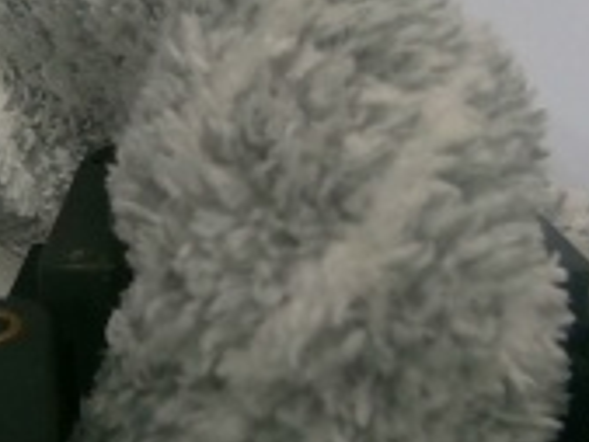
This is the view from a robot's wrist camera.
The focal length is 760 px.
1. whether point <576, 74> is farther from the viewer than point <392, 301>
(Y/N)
Y
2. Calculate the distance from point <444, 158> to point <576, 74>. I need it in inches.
4.5 inches
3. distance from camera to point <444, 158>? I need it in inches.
2.7 inches
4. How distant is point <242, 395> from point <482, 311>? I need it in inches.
0.9 inches
